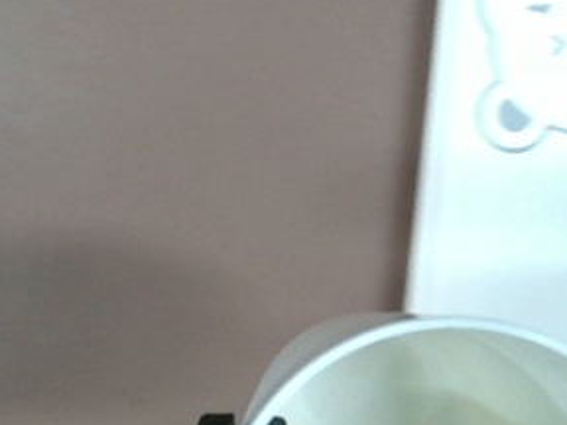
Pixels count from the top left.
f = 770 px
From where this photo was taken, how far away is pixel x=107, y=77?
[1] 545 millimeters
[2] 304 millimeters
2
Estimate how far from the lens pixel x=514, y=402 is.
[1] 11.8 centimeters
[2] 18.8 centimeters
2
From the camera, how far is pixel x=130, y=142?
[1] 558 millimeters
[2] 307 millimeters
2
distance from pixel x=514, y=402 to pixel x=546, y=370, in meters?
0.024 meters
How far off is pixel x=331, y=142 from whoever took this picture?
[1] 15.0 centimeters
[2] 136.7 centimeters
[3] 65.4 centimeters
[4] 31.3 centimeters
4
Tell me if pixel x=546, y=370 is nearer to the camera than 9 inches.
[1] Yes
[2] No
1
